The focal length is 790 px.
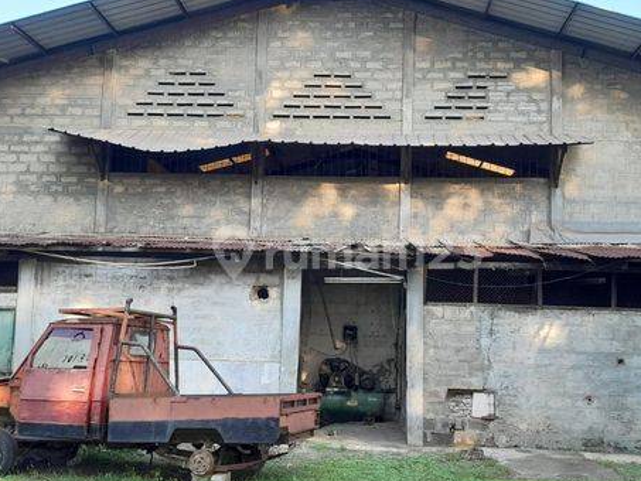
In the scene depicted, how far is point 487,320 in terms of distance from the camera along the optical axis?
12.9 meters

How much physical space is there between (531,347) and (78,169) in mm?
8625

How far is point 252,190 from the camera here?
14.3 meters

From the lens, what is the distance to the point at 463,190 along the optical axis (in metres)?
14.0

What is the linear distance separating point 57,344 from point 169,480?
2081 mm

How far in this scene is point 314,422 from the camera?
974 cm

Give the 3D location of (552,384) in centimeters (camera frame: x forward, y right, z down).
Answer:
(1262, 376, 232)

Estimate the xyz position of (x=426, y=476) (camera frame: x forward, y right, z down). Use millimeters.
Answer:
(9927, 1347, 2987)

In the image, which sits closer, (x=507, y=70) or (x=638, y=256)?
(x=638, y=256)

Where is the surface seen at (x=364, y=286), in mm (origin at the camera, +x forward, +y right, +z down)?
(17480, 977, 1021)

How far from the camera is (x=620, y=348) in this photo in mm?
12648

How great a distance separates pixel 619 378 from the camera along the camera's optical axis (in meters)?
12.6

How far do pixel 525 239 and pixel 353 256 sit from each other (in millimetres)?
3215

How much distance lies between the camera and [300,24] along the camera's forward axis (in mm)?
14806

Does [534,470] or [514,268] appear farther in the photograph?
[514,268]

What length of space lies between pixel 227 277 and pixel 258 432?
4.98 metres

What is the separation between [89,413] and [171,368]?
8.04 ft

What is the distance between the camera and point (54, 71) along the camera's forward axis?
14955 millimetres

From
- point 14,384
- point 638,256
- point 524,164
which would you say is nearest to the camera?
point 14,384

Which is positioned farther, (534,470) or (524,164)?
(524,164)

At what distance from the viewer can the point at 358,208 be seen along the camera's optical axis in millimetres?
14127

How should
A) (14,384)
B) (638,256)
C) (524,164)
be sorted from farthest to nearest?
(524,164), (638,256), (14,384)

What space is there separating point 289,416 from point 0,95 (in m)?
9.44
